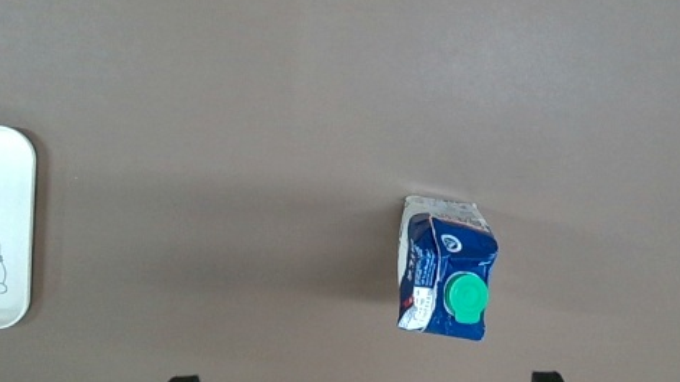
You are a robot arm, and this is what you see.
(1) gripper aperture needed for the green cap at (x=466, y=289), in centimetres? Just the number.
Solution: 3.1
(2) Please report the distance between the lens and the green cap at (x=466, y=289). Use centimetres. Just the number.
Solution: 40.3
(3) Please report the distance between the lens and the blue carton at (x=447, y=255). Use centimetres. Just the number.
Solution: 40.6
